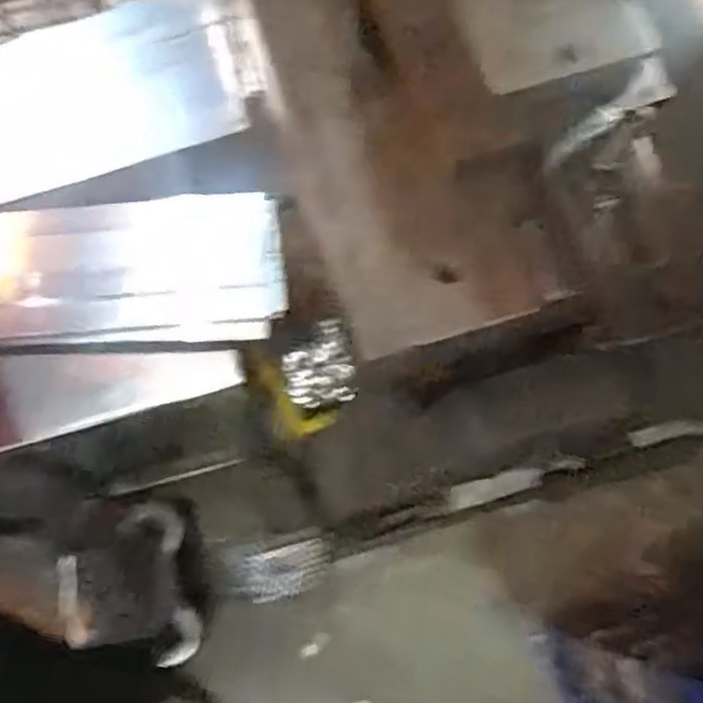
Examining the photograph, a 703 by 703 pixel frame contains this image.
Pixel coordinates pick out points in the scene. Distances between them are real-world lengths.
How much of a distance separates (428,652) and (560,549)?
0.212 meters

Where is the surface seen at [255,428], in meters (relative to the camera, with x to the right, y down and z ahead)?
(-0.118, 0.092, 0.931)

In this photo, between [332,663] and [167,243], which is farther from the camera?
[332,663]

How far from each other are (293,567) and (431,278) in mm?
512

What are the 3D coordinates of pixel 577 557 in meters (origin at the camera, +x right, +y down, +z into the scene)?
(0.279, 0.255, 1.013)

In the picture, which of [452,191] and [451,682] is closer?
[452,191]

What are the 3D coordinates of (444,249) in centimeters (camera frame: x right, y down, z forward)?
(4.6, -5.1, 38.5)

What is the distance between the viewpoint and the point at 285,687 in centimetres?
97.2

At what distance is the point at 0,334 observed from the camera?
0.488 metres

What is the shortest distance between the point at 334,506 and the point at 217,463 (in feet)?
0.484

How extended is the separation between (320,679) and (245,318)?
0.642 meters

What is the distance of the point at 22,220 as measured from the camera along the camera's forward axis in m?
0.487

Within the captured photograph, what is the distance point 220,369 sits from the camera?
0.529 m

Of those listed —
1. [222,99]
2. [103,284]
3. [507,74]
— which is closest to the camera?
[507,74]

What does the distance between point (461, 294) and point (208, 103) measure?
0.322m

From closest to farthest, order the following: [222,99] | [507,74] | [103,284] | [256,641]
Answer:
[507,74] < [103,284] < [222,99] < [256,641]

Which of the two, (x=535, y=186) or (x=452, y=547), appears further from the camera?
(x=452, y=547)

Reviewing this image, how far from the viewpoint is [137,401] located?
519mm

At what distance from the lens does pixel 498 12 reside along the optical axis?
1.170 feet

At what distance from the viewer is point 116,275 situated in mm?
490

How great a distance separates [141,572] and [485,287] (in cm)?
66.6

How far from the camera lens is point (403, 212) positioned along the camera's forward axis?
0.398 meters

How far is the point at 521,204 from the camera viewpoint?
1.202 feet
